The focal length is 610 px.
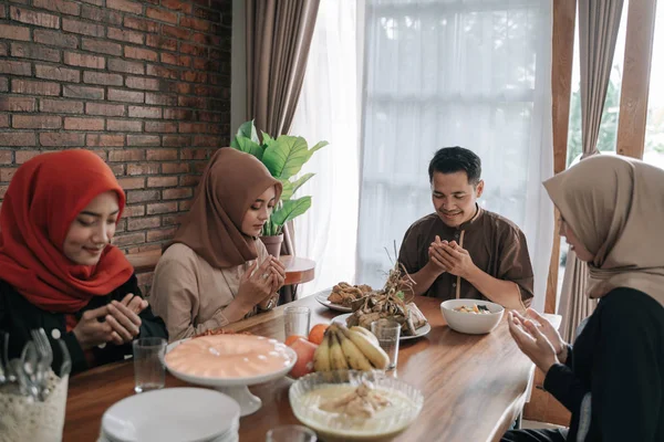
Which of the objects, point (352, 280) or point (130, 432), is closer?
point (130, 432)

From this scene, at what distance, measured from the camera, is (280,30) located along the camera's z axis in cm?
399

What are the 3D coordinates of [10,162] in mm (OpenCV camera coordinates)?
(-1546, -279, 2910)

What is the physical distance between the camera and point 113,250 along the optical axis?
1.86 metres

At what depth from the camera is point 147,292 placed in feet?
12.1

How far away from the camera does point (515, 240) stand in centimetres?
256

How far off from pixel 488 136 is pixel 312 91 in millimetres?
1244

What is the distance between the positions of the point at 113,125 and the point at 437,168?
1901 mm

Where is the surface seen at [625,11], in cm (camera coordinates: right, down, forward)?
(150, -107, 309)

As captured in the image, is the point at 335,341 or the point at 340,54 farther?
the point at 340,54

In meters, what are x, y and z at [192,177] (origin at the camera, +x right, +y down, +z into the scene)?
(-0.92, -0.29, 4.00)

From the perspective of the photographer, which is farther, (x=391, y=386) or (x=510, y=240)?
(x=510, y=240)

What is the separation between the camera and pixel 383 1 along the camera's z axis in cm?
373

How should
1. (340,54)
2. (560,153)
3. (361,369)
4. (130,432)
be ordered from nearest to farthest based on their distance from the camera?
(130,432) < (361,369) < (560,153) < (340,54)

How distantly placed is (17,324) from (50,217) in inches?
11.5

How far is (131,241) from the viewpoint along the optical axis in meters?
3.59

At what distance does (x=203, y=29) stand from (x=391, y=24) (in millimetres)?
1246

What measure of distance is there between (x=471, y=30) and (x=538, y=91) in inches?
20.8

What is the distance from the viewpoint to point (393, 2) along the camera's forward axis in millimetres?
3693

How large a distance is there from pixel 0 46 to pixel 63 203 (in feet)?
5.35

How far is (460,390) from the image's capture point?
1519 millimetres

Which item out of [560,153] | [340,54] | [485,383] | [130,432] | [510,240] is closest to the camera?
[130,432]

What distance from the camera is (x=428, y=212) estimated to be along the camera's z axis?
371 centimetres
